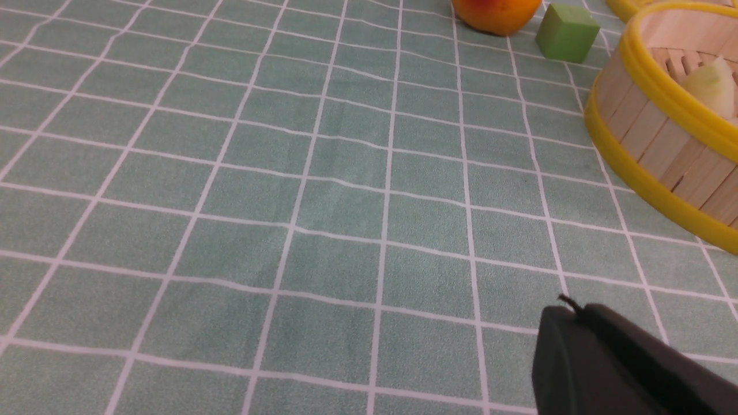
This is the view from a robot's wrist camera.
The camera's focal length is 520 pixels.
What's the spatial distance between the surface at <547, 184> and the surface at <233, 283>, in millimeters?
204mm

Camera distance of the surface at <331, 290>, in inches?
9.6in

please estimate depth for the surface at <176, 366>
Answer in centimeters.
20.6cm

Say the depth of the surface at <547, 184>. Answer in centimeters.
33.0cm

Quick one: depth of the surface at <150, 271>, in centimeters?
23.4cm

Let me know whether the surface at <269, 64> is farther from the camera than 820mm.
no

